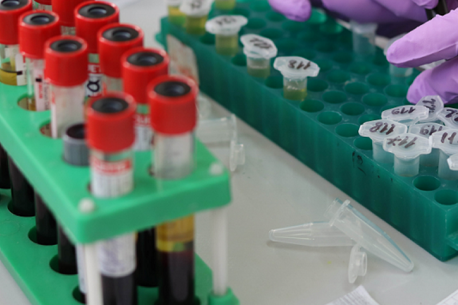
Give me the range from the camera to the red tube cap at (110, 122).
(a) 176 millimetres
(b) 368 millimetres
b
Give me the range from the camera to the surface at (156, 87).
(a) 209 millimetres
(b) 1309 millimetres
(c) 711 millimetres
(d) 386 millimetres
d
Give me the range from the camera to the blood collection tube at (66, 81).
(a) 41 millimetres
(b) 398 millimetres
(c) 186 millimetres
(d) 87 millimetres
b
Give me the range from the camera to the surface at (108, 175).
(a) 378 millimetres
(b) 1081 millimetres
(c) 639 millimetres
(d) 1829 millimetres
a
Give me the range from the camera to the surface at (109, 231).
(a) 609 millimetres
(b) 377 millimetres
b
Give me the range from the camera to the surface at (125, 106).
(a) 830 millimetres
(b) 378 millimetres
b
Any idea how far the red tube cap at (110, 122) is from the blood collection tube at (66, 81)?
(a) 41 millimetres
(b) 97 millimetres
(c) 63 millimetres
a
